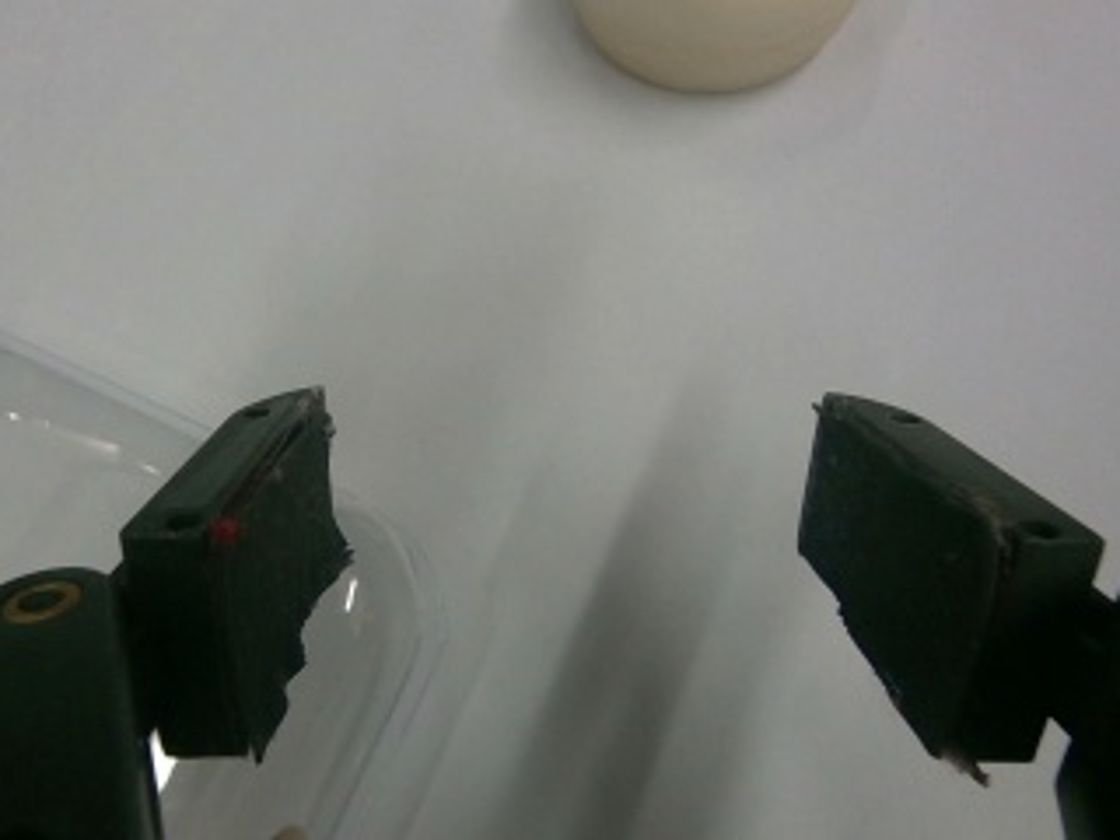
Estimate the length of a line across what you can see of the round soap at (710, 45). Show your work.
Physical span ~ 4.8 cm
Edges: (600, 45), (824, 45)
Span in pixels = 824 - 600 = 224 px
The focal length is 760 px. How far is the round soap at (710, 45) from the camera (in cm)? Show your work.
Depth = focal length * physical span / span in pixels = 760 * 4.8 / 224 = 16.3 cm
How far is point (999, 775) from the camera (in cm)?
12.8
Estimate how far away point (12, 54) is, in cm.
19.5
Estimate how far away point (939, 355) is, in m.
0.15
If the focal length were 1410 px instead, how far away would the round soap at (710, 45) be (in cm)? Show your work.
Depth = focal length * physical span / span in pixels = 1410 * 4.8 / 224 = 30.2 cm
